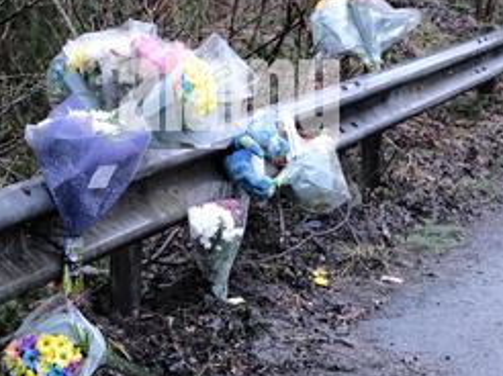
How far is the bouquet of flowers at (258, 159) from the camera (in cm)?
500.4
